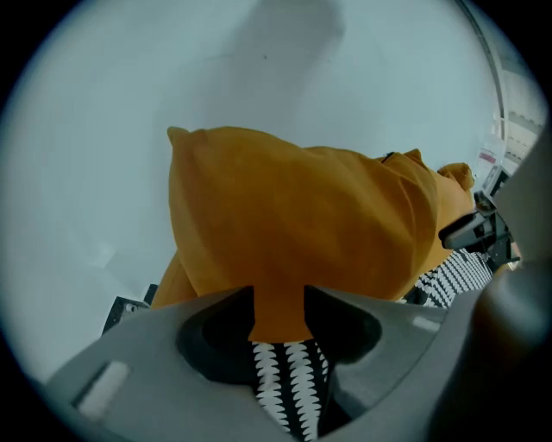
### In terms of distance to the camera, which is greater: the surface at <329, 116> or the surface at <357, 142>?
The surface at <357, 142>

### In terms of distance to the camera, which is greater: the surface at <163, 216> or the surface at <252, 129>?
The surface at <163, 216>

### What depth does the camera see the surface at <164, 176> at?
26.3 cm

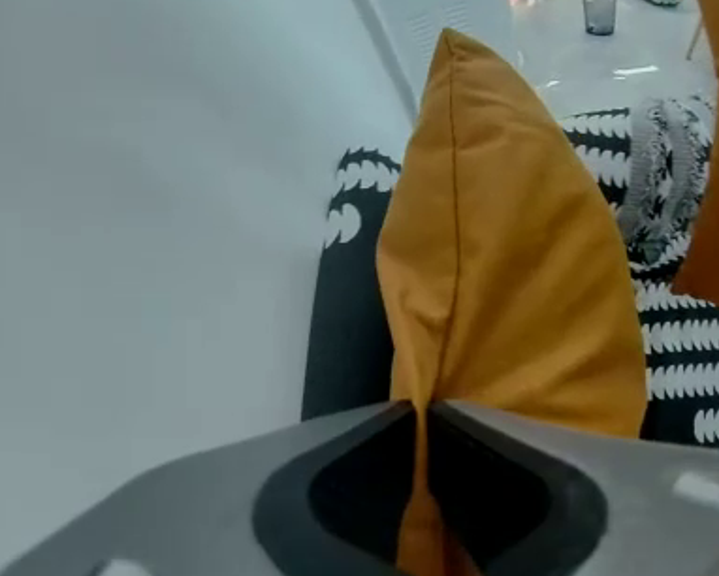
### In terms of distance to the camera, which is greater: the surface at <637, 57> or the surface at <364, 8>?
The surface at <637, 57>

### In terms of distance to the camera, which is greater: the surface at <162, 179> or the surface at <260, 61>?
The surface at <260, 61>

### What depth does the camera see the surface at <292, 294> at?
22.6 cm

